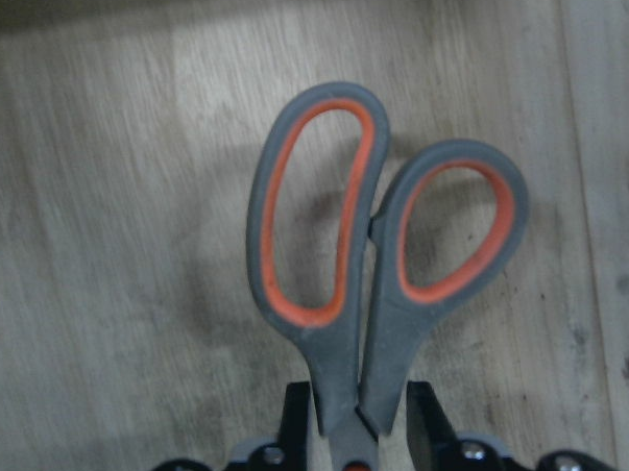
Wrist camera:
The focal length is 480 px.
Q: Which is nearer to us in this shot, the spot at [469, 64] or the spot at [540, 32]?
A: the spot at [540, 32]
